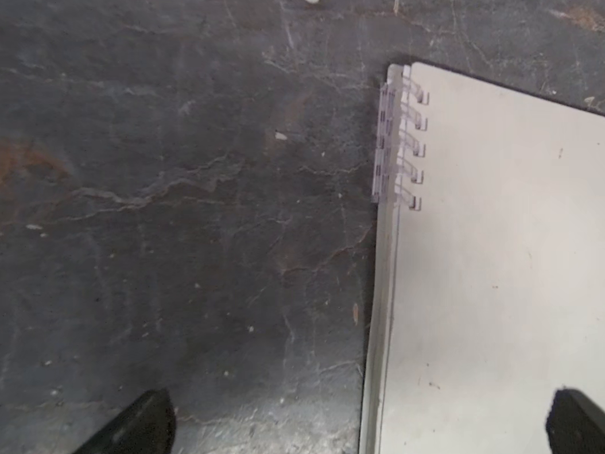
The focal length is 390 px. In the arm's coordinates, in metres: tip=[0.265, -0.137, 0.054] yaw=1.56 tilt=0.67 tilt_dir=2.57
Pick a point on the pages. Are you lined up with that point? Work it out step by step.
Pages: at (374, 329)
Where the gripper would land if it went straight down: (306, 363)
Gap right in the picture ≈ 0.026 m
Gap up in the picture ≈ 0.008 m
Picture right, in the arm's axes = (cos(yaw), sin(yaw)) = (cos(1.56), sin(1.56)) = (0.011, 1.000)
Picture up, in the arm's axes = (-sin(yaw), cos(yaw)) = (-1.000, 0.011)
Move = gap right × picture right + gap up × picture up = 0.026 × (0.011, 1.000) + 0.008 × (-1.000, 0.011) = (-0.008, 0.026) m
Target = tip + move = (0.265, -0.137) + (-0.008, 0.026) = (0.257, -0.111) m
Distance to move = √((-0.008)² + 0.026²) = 0.027 m
Lined up (within 0.02 m)? 0.027 ≥ 0.02, so no
